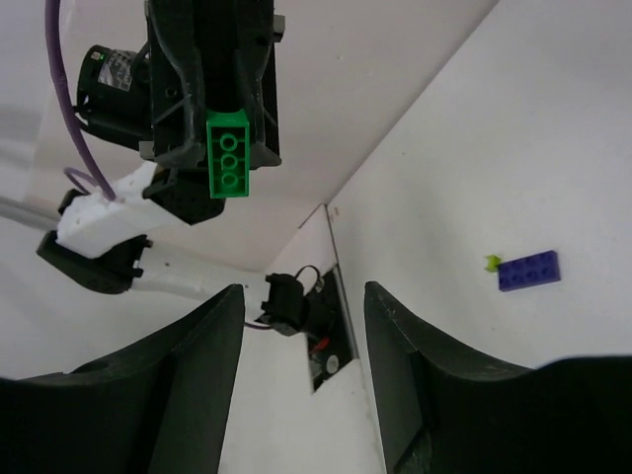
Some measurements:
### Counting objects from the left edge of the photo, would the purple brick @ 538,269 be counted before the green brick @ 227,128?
no

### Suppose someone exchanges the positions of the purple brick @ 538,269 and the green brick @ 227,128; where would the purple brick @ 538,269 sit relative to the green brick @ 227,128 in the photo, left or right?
left

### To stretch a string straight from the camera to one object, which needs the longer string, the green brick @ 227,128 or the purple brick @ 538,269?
the purple brick

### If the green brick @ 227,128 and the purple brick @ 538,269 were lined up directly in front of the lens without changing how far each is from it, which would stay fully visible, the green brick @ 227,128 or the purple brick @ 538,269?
the green brick

